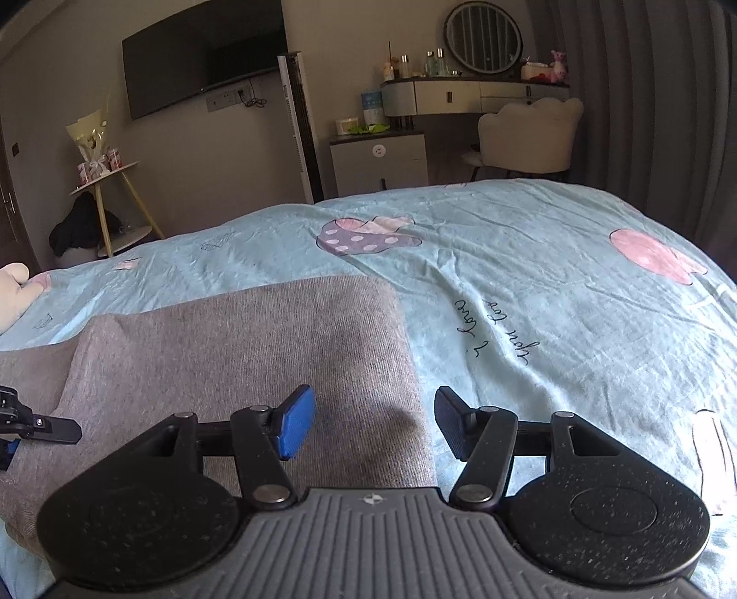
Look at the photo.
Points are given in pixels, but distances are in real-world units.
distance between the spot at (481,160) and the spot at (350,374) - 1390 mm.
far object the spot at (350,374) vs the spot at (479,285) - The spot at (479,285).
the spot at (545,418) ↔ the spot at (345,85) distance - 1802 mm.
the spot at (150,132) distance from viewpoint - 1536 mm.
